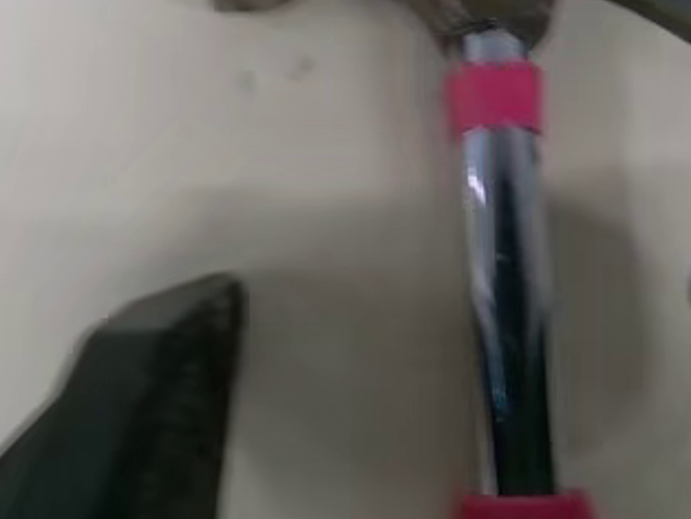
Query: Pixel column 654, row 175 — depth? Use cm. A rough figure will do. Answer in a sentence.
Result: The distance between the camera and pixel column 654, row 175 comes out to 11 cm.
Query: What distance separates pixel column 407, row 45 from the camera? Use cm. A rough figure will do. Answer in a sentence.
Result: Pixel column 407, row 45 sits 11 cm from the camera.
Query: How far does the camera sit from pixel column 548, row 182? Use cm. A rough figure will do. Answer in a sentence.
Result: Pixel column 548, row 182 sits 11 cm from the camera.
Query: Camera distance of pixel column 93, row 138? Use cm. A rough figure will do. Answer in a sentence.
Result: Pixel column 93, row 138 is at a depth of 11 cm.
Query: How far is pixel column 398, row 244 from where the picture was taken? Use cm. A rough figure will do. Answer in a sentence.
Result: The estimated depth of pixel column 398, row 244 from the camera is 11 cm.
